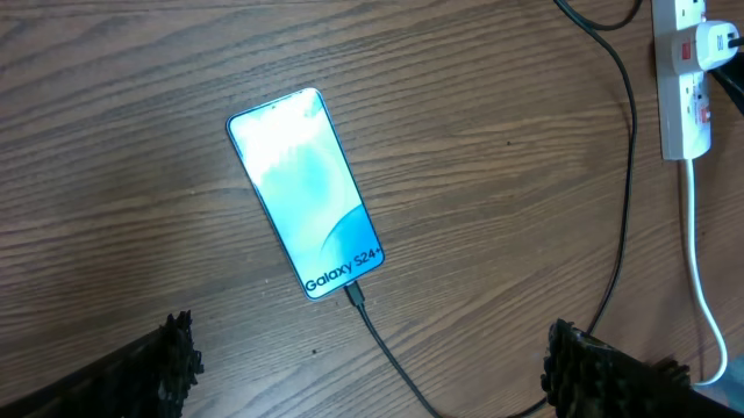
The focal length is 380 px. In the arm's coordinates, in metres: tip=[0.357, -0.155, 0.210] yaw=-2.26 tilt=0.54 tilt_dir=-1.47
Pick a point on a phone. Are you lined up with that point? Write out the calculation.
Phone: pixel (283, 132)
Going straight down, the gripper lands at: (263, 229)
Gap right in the picture: about 0.015 m
Gap up in the picture: about 0.075 m
Picture right, in the arm's axes = (cos(yaw), sin(yaw)) = (cos(-2.26), sin(-2.26)) = (-0.636, -0.772)
Picture up, in the arm's axes = (-sin(yaw), cos(yaw)) = (0.772, -0.636)
Move = gap right * picture right + gap up * picture up = 0.015 * (-0.636, -0.772) + 0.075 * (0.772, -0.636) = (0.048, -0.059) m
New position = tip + move = (0.357, -0.155) + (0.048, -0.059) = (0.405, -0.214) m
Length of the move = sqrt(0.048^2 + (-0.059)^2) = 0.076 m
Lined up (within 0.02 m)? 0.076 >= 0.02, so no
